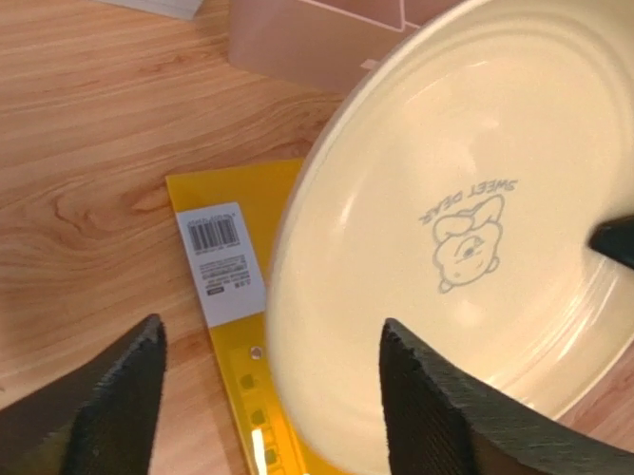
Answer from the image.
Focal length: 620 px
> Pixel x=190, y=296: more than 6 inches from the lens or not?
Yes
> In three-dimensional space, how far apart are pixel x=376, y=108 and pixel x=219, y=49?
Roughly 10.7 inches
> Could you work out the distance between pixel x=374, y=462 and pixel x=365, y=264?
Roughly 3.1 inches
> Which is nearer in depth, pixel x=365, y=264 or pixel x=219, y=49?
Pixel x=365, y=264
> Compare the depth of pixel x=201, y=77 and pixel x=374, y=462; which is closer to the camera?
Pixel x=374, y=462
> Give an estimate of the distance between pixel x=276, y=185 and pixel x=190, y=296.
Roughly 3.7 inches
> Tell me the distance from the viewpoint to pixel x=376, y=108.
Roughly 7.3 inches
> How far away does pixel x=276, y=185 sit from the point where this was shot?
Roughly 16.2 inches
